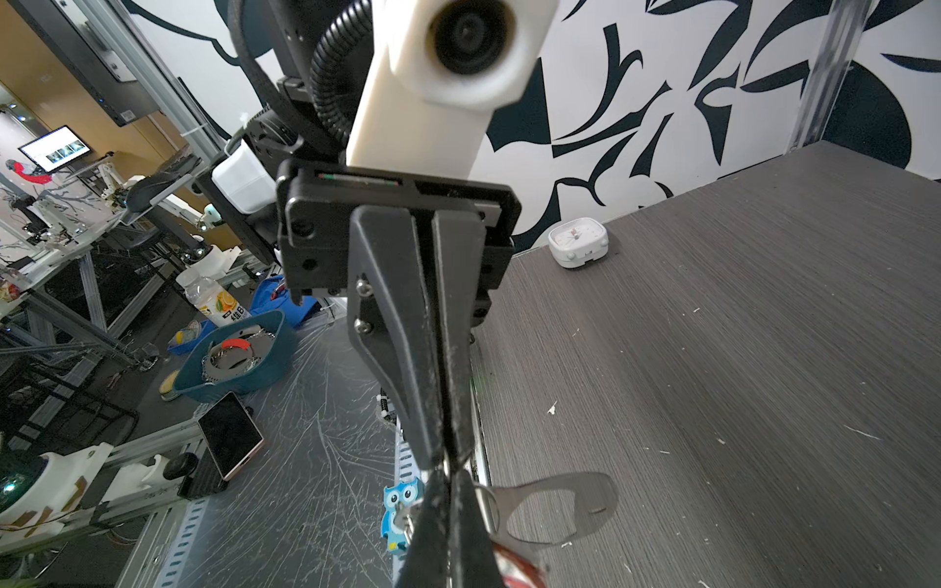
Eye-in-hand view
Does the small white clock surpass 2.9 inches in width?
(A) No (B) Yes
B
